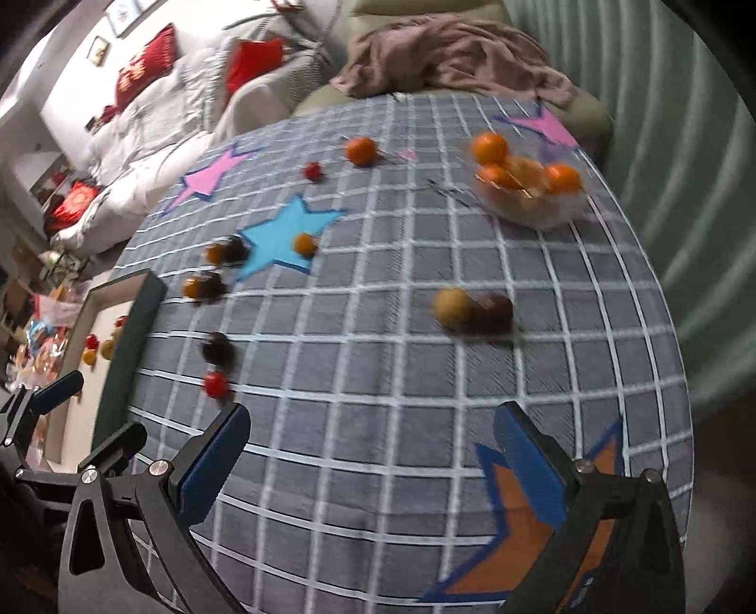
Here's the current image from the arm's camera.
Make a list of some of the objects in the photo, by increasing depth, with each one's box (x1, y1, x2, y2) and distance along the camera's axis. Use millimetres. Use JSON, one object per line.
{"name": "yellow round fruit", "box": [433, 288, 473, 330], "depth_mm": 174}
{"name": "orange fruit", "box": [545, 163, 583, 194], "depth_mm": 177}
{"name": "orange fruit", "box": [505, 156, 548, 190], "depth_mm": 189}
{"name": "red cherry tomato", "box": [204, 371, 229, 399], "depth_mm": 191}
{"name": "orange fruit", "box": [477, 164, 521, 190], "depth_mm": 197}
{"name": "dark brown round fruit", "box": [201, 332, 235, 367], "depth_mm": 203}
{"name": "orange fruit", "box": [470, 131, 508, 166], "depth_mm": 212}
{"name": "orange fruit", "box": [292, 233, 318, 259], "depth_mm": 244}
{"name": "orange fruit", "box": [345, 136, 378, 166], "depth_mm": 293}
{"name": "red cherry tomato", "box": [303, 162, 324, 182], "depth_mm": 307}

